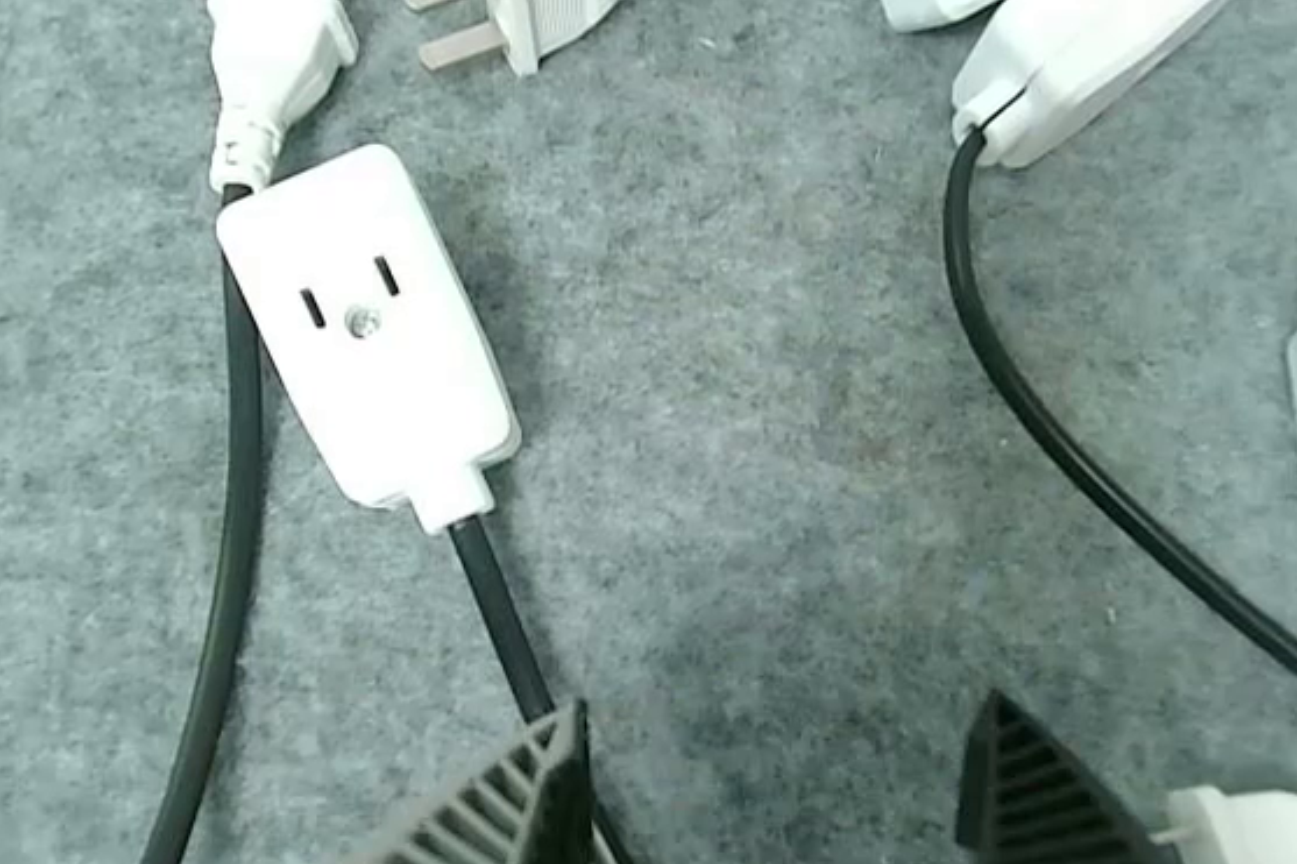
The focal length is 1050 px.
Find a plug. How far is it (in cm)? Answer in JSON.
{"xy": [373, 338], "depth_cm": 15.7}
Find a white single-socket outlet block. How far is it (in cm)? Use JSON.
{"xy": [1058, 59], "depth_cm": 15.8}
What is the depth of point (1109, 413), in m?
0.172
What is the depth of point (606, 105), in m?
0.190
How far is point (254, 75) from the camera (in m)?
0.180
